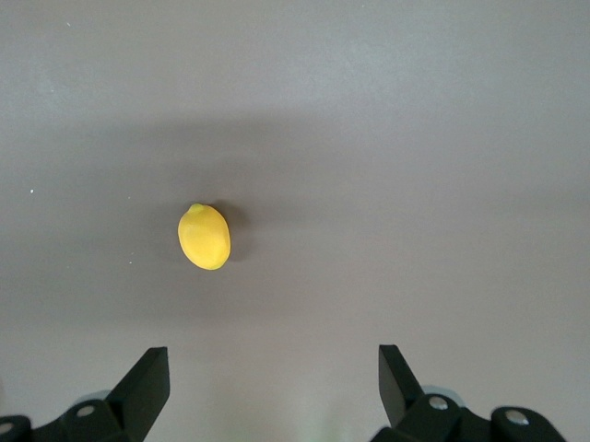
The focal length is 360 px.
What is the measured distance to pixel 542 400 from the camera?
60.0 centimetres

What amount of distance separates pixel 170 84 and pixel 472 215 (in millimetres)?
436

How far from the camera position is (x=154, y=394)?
134mm

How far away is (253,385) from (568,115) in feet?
1.98

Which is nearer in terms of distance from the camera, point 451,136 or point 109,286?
point 451,136

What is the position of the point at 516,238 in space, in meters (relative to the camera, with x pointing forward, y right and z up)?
(0.504, 0.312, -0.024)

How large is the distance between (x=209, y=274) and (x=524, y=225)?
17.92 inches

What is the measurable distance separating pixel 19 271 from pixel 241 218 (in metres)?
0.35

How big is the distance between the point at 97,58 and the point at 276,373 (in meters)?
0.52

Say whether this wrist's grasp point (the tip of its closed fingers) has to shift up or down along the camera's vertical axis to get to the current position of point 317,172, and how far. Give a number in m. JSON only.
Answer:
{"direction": "up", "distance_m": 0.126}

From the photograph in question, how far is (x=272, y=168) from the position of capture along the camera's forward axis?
0.47m

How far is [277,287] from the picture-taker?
0.53m

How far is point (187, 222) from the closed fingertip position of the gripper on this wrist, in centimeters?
32.1

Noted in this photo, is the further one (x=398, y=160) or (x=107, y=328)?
(x=107, y=328)

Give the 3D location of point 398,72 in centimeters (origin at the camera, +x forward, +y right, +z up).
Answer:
(43.3, 12.4, 18.4)

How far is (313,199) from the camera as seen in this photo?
1.602 ft

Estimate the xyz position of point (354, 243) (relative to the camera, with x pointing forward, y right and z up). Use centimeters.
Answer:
(50.9, 8.1, -3.0)

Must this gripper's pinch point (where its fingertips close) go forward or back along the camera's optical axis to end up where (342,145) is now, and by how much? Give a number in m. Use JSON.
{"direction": "forward", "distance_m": 0.300}

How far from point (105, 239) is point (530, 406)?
2.433ft

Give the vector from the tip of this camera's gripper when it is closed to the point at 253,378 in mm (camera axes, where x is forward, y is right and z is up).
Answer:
(427, -63, -201)

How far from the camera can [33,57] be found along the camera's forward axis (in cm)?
43.2

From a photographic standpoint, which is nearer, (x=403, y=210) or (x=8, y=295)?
(x=403, y=210)

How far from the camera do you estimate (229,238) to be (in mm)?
474

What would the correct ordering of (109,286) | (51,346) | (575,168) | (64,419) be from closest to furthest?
(64,419), (575,168), (109,286), (51,346)

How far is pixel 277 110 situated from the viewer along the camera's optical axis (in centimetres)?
45.0

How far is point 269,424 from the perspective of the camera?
2.047 ft

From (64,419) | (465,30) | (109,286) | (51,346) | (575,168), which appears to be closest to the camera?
(64,419)
